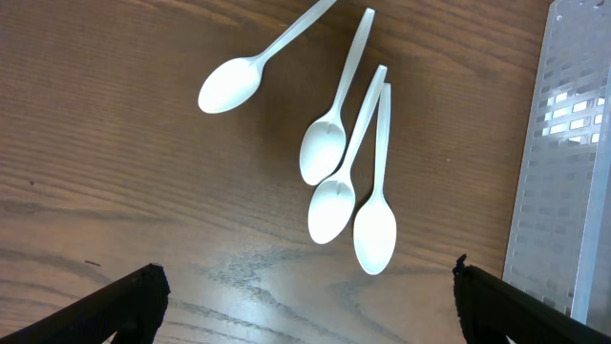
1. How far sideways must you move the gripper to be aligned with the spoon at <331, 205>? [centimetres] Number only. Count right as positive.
+2.2
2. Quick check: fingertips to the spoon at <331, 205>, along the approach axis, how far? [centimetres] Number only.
16.1
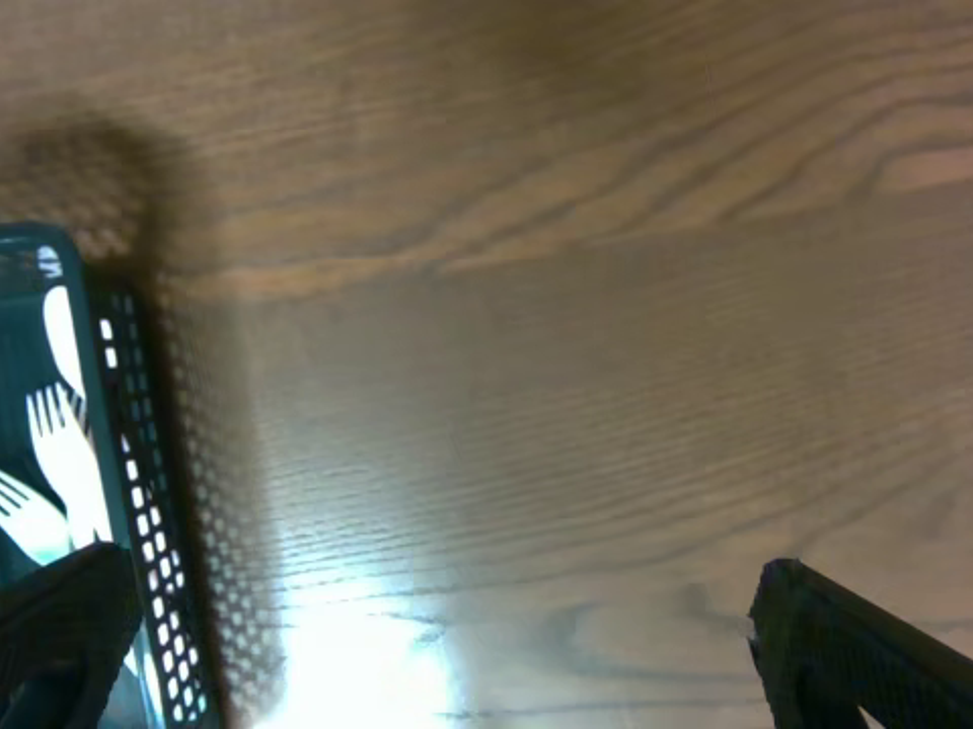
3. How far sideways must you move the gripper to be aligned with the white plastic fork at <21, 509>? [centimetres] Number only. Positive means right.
-20.7
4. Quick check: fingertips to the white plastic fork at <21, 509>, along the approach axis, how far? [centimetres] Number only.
18.8
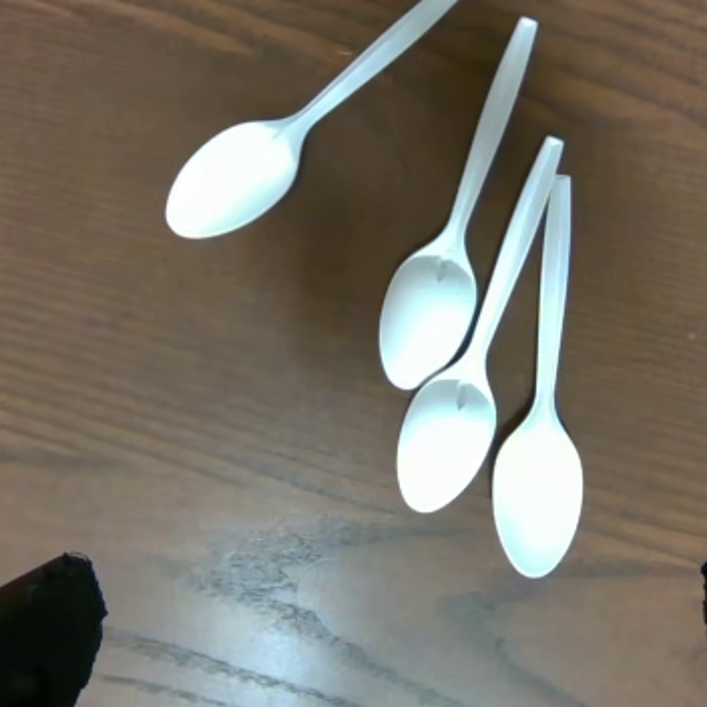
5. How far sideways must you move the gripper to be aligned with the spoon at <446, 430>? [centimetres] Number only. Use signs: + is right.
+2.2
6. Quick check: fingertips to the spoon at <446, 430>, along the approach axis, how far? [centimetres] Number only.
16.2
